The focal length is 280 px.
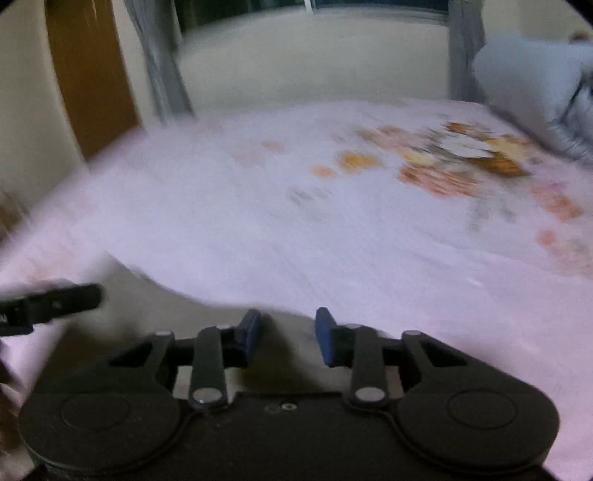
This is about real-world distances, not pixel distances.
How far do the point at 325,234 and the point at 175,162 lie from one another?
1.691ft

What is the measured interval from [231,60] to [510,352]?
1668mm

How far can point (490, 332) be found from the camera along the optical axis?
18.0cm

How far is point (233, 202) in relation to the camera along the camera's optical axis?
0.406 metres

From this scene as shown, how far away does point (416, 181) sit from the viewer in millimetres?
369

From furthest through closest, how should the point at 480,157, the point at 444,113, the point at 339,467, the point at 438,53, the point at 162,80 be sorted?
the point at 162,80, the point at 438,53, the point at 444,113, the point at 480,157, the point at 339,467

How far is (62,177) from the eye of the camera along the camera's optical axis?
163.6cm

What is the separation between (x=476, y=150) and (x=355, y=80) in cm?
103.8

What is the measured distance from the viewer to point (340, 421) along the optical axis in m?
0.050

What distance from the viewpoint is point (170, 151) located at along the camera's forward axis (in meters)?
0.739

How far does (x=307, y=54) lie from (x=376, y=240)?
4.449 ft

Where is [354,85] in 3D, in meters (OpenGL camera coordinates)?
(0.328, 0.888, -1.229)

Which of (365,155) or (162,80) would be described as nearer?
(365,155)

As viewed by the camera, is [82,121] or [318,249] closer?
[318,249]

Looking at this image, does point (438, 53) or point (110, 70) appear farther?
point (110, 70)

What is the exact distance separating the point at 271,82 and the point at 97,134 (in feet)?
4.644

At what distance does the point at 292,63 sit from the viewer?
47.63 inches

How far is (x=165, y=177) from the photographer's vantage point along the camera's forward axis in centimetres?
56.7

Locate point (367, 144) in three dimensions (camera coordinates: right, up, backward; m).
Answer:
(0.152, 0.218, -0.506)

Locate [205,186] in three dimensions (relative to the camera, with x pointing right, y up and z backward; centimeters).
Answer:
(-15.6, 12.2, -47.1)

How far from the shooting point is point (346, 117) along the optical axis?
0.687 meters

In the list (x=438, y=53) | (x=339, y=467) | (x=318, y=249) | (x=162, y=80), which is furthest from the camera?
(x=162, y=80)

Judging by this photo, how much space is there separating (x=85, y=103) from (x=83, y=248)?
1899mm
